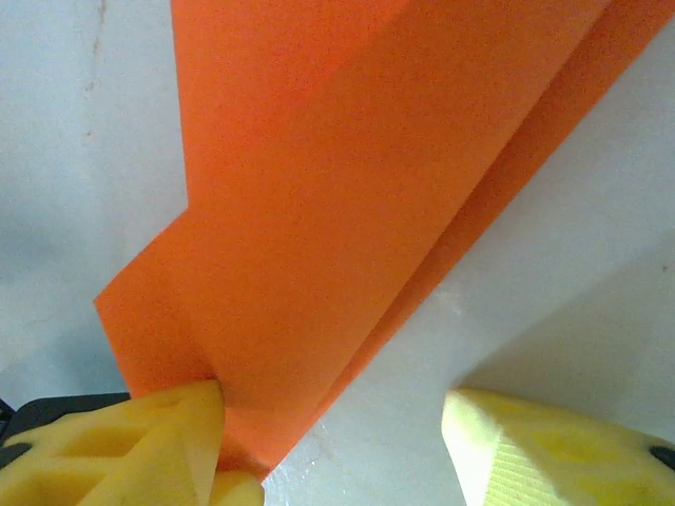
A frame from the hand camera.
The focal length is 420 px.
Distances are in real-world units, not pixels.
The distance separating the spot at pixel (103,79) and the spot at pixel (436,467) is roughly 119 mm.
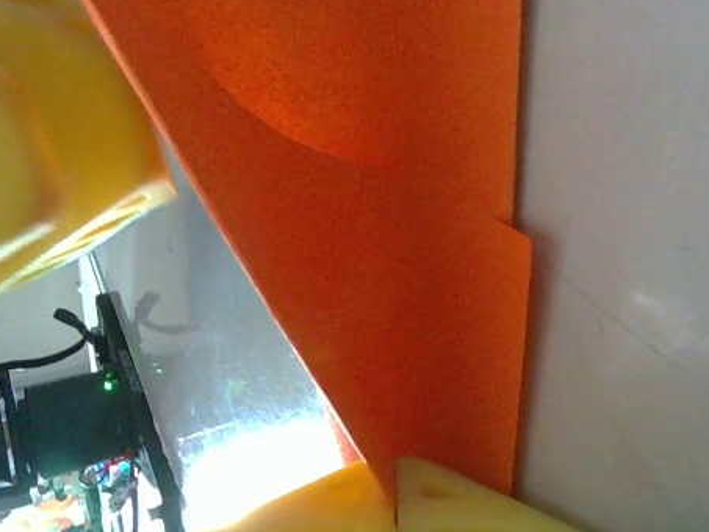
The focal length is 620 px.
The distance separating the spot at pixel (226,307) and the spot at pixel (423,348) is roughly 125 mm.
